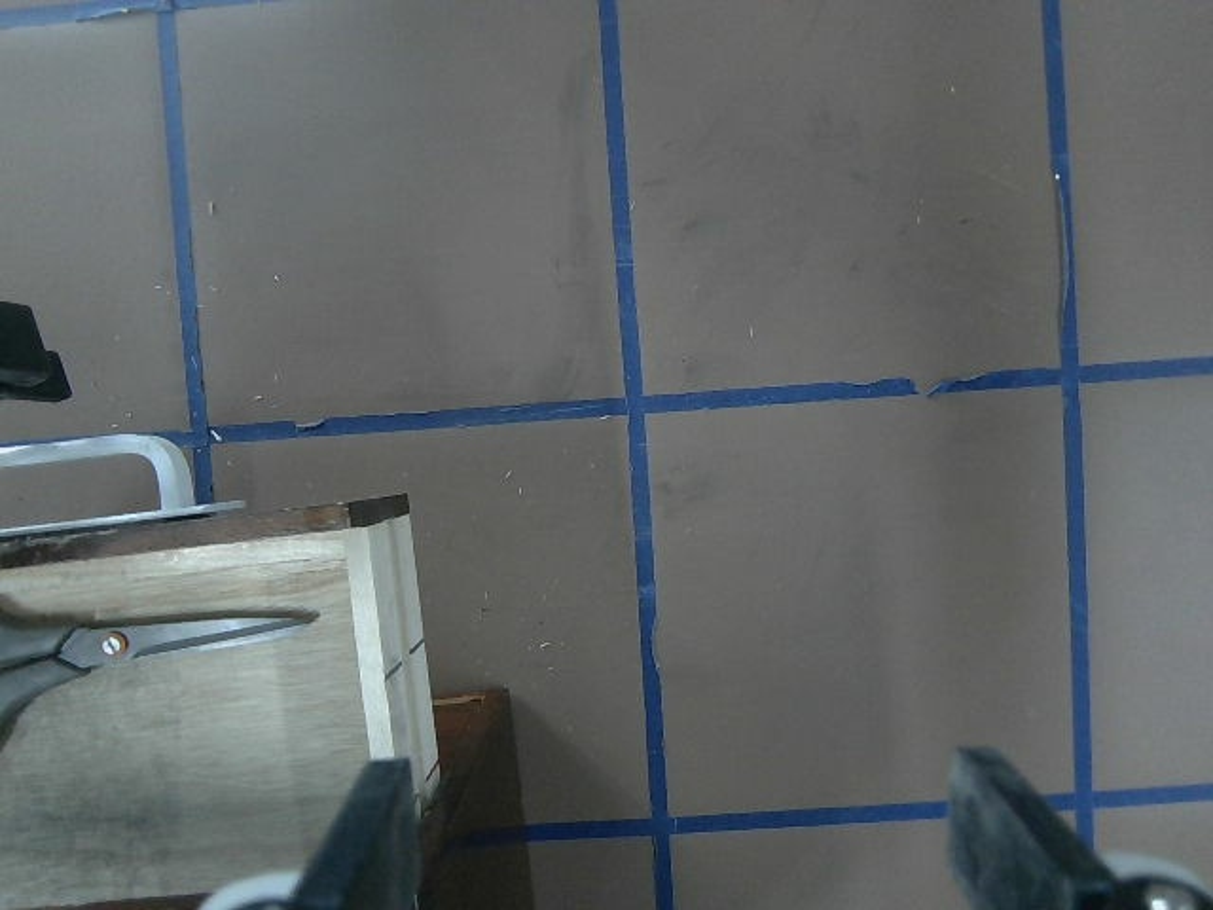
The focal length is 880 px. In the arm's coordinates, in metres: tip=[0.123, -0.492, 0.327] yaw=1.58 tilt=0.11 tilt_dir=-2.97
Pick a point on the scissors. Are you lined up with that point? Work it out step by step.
Scissors: pixel (44, 658)
Where the gripper would land: (649, 566)
Offset right in the image: about -0.249 m
Offset up in the image: about -0.019 m
Image right, in the arm's axes = (cos(yaw), sin(yaw)) = (cos(1.58), sin(1.58)) = (-0.009, 1.000)
Image up, in the arm's axes = (-sin(yaw), cos(yaw)) = (-1.000, -0.009)
Move = offset right * image right + offset up * image up = -0.249 * (-0.009, 1.000) + (-0.019) * (-1.000, -0.009) = (0.021, -0.249) m
Target = tip + move = (0.123, -0.492) + (0.021, -0.249) = (0.144, -0.741) m
Length of the move = sqrt(0.021^2 + (-0.249)^2) = 0.250 m
Lined up (within 0.02 m)? 0.250 >= 0.02, so no
